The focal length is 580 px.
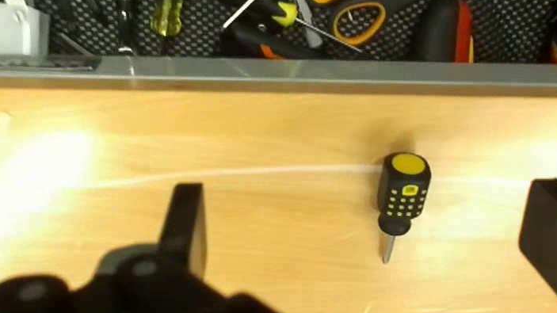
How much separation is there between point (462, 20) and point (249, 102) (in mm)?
226

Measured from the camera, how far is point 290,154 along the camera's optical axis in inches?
16.64

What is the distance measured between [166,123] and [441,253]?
238 mm

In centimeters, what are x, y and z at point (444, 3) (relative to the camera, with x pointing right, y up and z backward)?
(14.4, 13.2, -51.2)

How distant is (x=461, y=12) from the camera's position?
514mm

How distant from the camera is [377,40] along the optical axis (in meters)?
0.535

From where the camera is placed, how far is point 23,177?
1.385 feet

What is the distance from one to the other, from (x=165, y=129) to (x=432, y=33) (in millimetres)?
252

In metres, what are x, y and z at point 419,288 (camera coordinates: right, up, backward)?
(0.117, -0.110, -0.476)

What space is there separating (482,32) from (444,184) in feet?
0.597

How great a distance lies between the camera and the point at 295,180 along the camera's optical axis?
0.431m

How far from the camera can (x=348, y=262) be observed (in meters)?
0.464

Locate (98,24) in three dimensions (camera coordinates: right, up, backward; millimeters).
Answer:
(-155, 113, -510)

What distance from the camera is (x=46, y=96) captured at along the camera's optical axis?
399mm

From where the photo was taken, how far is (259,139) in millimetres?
417

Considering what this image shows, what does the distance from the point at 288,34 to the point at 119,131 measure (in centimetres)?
18.8

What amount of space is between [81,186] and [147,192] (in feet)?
0.158

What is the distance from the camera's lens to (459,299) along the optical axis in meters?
0.481
